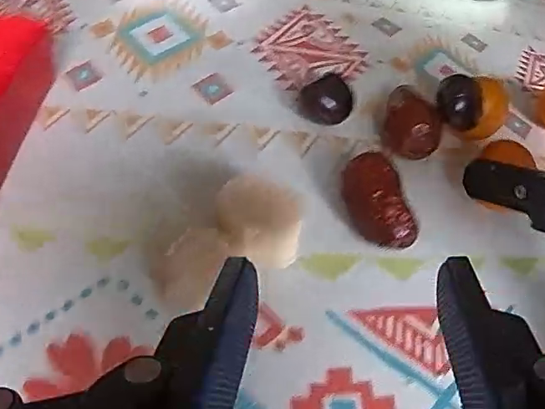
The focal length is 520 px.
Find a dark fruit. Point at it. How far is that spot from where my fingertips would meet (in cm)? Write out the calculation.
Where the fingertips would meet: pixel (347, 270), depth: about 13.1 cm
Dark fruit: pixel (325, 99), depth: about 24.8 cm
Ahead = object depth - fingertip depth = 24.8 - 13.1 = 11.7 cm
Right of the fingertips: about -1.1 cm
Down from the fingertips: about -5.3 cm
Total distance = sqrt(ahead^2 + right^2 + down^2) = sqrt(11.7^2 + (-1.1)^2 + (-5.3)^2) = 12.9 cm
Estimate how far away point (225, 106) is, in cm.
25.3
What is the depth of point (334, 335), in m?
0.182
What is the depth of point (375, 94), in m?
0.293
